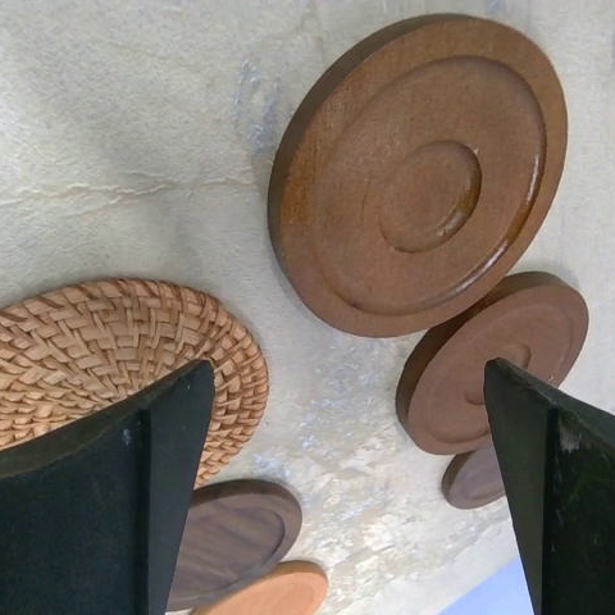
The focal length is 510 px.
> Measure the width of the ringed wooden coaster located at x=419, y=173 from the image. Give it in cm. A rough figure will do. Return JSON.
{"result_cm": 10}
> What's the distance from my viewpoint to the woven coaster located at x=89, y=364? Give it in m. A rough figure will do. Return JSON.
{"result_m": 0.15}
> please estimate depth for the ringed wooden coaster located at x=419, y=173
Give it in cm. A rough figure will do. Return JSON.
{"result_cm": 16}
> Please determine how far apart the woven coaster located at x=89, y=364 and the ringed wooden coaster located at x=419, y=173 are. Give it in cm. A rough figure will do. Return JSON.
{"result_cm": 12}
